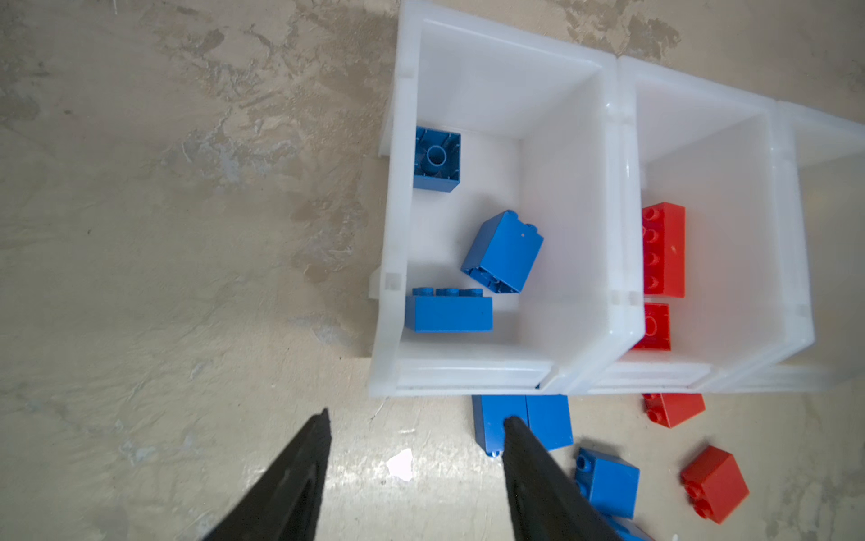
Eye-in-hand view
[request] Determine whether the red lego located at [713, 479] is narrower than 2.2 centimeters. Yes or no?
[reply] No
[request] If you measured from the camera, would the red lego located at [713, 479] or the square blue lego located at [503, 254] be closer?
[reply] The nearer one is the square blue lego.
